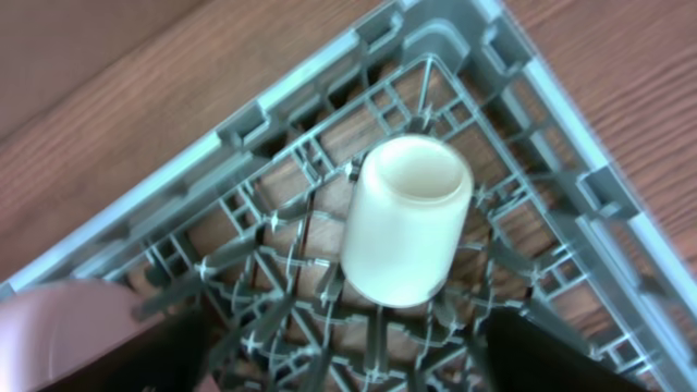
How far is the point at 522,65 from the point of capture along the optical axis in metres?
0.185

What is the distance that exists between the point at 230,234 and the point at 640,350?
325 mm

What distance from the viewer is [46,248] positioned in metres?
0.324

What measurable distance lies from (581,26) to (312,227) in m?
0.267

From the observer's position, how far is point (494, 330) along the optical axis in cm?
8.8

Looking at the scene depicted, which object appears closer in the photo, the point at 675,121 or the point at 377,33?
the point at 377,33

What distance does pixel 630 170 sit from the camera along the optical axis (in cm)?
27.2

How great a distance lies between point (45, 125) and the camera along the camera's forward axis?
322 millimetres

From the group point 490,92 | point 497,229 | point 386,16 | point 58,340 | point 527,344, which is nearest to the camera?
point 527,344

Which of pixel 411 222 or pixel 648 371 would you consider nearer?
pixel 411 222

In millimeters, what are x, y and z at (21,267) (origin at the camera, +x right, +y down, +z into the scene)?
(-302, 68, 326)

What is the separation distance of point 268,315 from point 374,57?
184mm

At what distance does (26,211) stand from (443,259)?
37.5 centimetres

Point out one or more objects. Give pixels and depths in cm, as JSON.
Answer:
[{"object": "cup", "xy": [405, 223], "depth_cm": 17.4}]

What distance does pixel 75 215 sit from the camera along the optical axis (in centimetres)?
32.0

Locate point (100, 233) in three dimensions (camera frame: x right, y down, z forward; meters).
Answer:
(-0.147, 0.023, 0.211)

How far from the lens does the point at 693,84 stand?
10.53 inches

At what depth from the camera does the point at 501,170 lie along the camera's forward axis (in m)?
0.279
